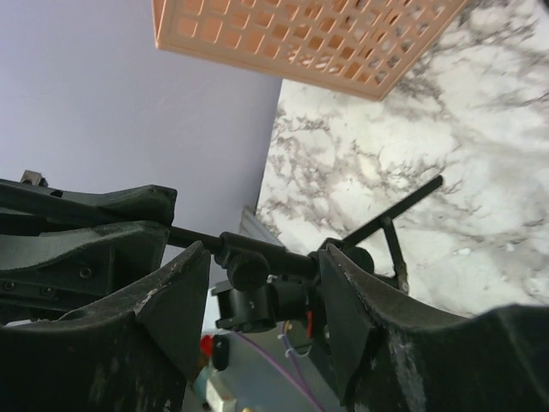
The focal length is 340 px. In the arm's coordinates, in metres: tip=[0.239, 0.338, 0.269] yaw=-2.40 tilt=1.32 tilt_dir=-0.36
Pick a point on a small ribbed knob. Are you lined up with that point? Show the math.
Small ribbed knob: pixel (249, 268)
Where the gripper would land if it went straight down: (543, 254)
Gap right in the image ≈ -0.024 m
Gap up in the image ≈ -0.007 m
Image right, in the arm's axes = (cos(yaw), sin(yaw)) = (cos(-2.40), sin(-2.40)) = (-0.737, -0.675)
Image up, in the arm's axes = (-sin(yaw), cos(yaw)) = (0.675, -0.737)
Move = gap right * image right + gap up * image up = -0.024 * (-0.737, -0.675) + (-0.007) * (0.675, -0.737) = (0.013, 0.021) m
Goal = tip + move = (0.239, 0.338) + (0.013, 0.021) = (0.252, 0.359) m
Distance to move = sqrt(0.013^2 + 0.021^2) = 0.025 m
Lined up (within 0.02 m)? 0.025 >= 0.02, so no
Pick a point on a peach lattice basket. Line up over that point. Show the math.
Peach lattice basket: pixel (349, 46)
Where the gripper would land if it went straight down: (543, 254)
Gap right in the image ≈ -0.100 m
Gap up in the image ≈ 0.216 m
Image right, in the arm's axes = (cos(yaw), sin(yaw)) = (cos(-2.40), sin(-2.40)) = (-0.737, -0.675)
Image up, in the arm's axes = (-sin(yaw), cos(yaw)) = (0.675, -0.737)
Move = gap right * image right + gap up * image up = -0.100 * (-0.737, -0.675) + 0.216 * (0.675, -0.737) = (0.220, -0.092) m
Goal = tip + move = (0.239, 0.338) + (0.220, -0.092) = (0.459, 0.246) m
Distance to move = sqrt(0.220^2 + (-0.092)^2) = 0.238 m
Lined up already (within 0.02 m)? 0.238 >= 0.02, so no
